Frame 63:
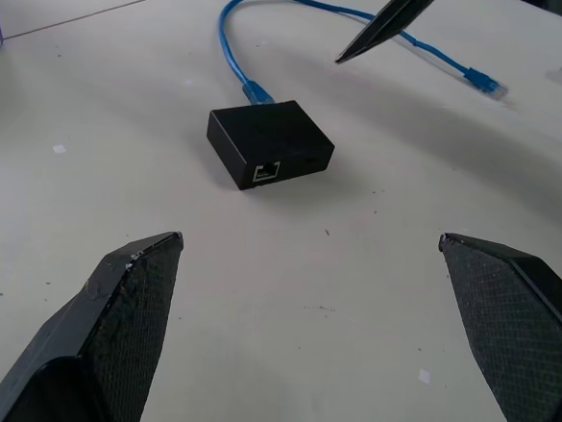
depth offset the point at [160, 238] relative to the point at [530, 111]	-10 inches
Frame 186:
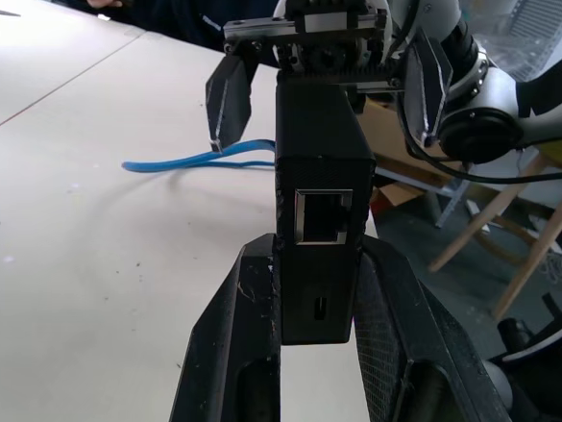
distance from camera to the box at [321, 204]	3 inches
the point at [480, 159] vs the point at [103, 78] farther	the point at [103, 78]
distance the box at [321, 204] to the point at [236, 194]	11 inches
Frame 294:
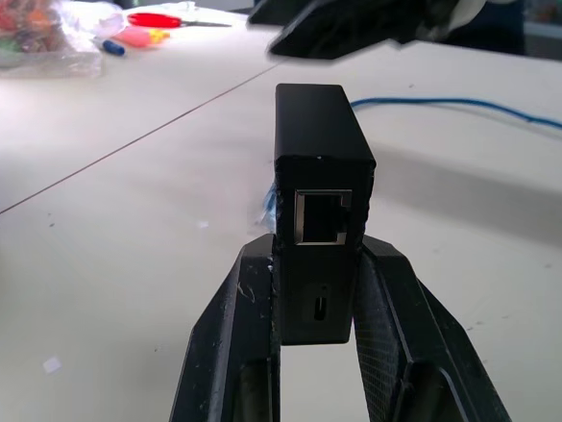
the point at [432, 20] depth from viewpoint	7 inches
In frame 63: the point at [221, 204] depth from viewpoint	7 inches
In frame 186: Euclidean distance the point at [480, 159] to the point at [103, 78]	17 inches
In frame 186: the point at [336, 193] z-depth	3 inches
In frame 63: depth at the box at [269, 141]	8 inches
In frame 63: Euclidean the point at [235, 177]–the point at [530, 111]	12 inches
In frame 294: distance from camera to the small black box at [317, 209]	3 inches
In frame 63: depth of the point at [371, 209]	8 inches
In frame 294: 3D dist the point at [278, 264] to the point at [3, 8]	19 inches
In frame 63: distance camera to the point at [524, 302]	3 inches
